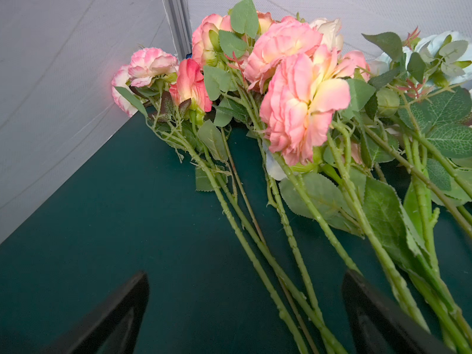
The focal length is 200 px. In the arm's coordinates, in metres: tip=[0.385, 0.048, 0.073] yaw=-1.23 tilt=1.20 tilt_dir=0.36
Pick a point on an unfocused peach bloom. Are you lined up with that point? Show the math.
Unfocused peach bloom: at (152, 63)
Where the gripper would land if it went straight down: (248, 309)
Error right in the picture ≈ -0.118 m
Error up in the picture ≈ 0.237 m
Picture right, in the arm's axes = (cos(yaw), sin(yaw)) = (cos(-1.23), sin(-1.23)) = (0.334, -0.942)
Picture up, in the arm's axes = (-sin(yaw), cos(yaw)) = (0.942, 0.334)
Move = error right × picture right + error up × picture up = -0.118 × (0.334, -0.942) + 0.237 × (0.942, 0.334) = (0.184, 0.190) m
New position = tip + move = (0.385, 0.048) + (0.184, 0.190) = (0.569, 0.238) m
Distance to move = √(0.184² + 0.190²) = 0.264 m
Lined up (within 0.02 m)? 0.264 ≥ 0.02, so no
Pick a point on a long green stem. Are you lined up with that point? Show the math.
Long green stem: at (390, 268)
Where the gripper would land if it went straight down: (248, 309)
Error right in the picture ≈ 0.081 m
Error up in the picture ≈ 0.010 m
Picture right, in the arm's axes = (cos(yaw), sin(yaw)) = (cos(-1.23), sin(-1.23)) = (0.334, -0.942)
Picture up, in the arm's axes = (-sin(yaw), cos(yaw)) = (0.942, 0.334)
Move = error right × picture right + error up × picture up = 0.081 × (0.334, -0.942) + 0.010 × (0.942, 0.334) = (0.036, -0.073) m
New position = tip + move = (0.385, 0.048) + (0.036, -0.073) = (0.421, -0.025) m
Distance to move = √(0.036² + (-0.073)²) = 0.081 m
Lined up (within 0.02 m)? 0.081 ≥ 0.02, so no
